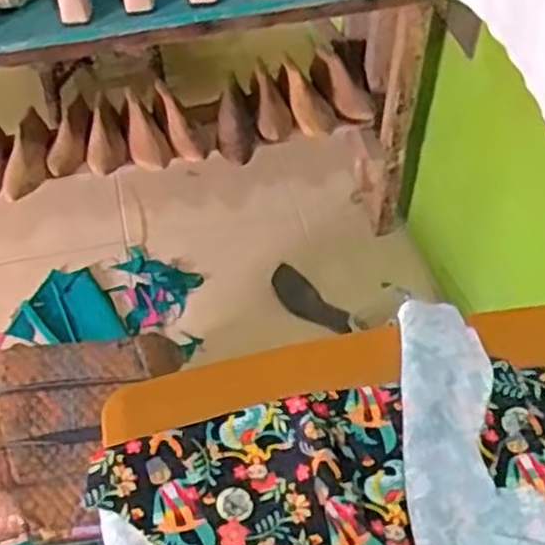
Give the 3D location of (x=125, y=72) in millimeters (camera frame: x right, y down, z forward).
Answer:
(-379, -513, 2020)

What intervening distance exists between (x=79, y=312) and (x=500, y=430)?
1.14 meters

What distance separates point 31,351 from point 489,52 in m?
0.90

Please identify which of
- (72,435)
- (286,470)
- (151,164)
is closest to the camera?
(286,470)

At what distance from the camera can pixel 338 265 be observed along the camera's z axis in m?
1.77

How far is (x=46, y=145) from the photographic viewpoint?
1568mm

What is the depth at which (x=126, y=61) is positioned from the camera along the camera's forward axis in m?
2.01

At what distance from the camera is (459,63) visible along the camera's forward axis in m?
1.38

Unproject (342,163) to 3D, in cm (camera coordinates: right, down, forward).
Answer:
(14.6, -22.8, 167.9)

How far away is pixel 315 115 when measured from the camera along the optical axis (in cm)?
160.7

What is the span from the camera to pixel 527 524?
0.58 metres

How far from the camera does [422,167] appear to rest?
158.5cm

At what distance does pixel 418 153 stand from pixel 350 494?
3.560ft

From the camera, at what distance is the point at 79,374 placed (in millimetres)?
1190

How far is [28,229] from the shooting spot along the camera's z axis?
1.75m

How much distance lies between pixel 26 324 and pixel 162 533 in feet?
3.59

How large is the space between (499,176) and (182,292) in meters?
0.66

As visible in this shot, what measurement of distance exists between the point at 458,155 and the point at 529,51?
0.45 m

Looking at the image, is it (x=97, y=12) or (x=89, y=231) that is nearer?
(x=97, y=12)

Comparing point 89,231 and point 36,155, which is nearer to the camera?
point 36,155

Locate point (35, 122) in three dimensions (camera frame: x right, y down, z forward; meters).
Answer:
(-0.486, -0.307, 1.589)

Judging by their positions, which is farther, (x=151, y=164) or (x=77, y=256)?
(x=77, y=256)

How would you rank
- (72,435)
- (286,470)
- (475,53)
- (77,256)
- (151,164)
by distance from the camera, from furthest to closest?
(77,256) → (151,164) → (475,53) → (72,435) → (286,470)
